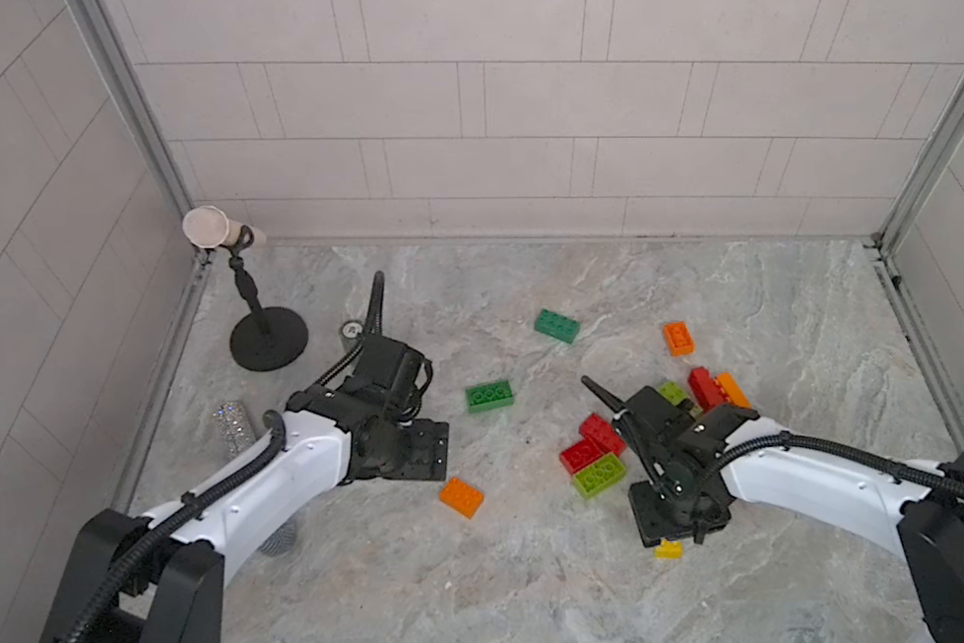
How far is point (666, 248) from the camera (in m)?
1.205
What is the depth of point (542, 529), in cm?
90.1
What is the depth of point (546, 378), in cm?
104.1
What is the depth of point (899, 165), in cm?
113.2
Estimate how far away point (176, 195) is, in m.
1.136
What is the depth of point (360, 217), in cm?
120.9
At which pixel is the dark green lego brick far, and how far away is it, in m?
(550, 323), 1.082 m
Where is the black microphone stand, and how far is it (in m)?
(264, 340), 1.057 m
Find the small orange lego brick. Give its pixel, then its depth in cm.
(679, 342), 105.8 cm
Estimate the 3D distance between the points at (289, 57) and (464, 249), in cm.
39.5
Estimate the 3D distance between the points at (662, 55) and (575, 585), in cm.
70.2
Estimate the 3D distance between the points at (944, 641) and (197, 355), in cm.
95.5
